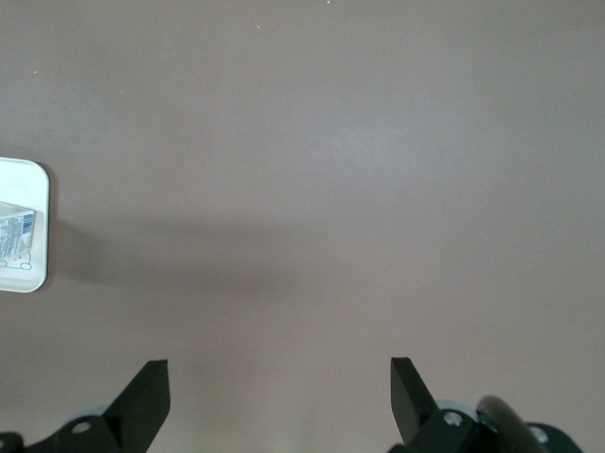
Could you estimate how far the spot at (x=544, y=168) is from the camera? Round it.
about 0.61 metres
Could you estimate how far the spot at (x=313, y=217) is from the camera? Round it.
about 0.62 metres
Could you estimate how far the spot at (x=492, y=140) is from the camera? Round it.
about 0.60 metres
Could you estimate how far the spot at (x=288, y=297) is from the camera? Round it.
about 0.64 metres
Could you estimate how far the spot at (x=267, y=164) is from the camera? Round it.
about 0.61 metres
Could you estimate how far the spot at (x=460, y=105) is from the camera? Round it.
about 0.60 metres
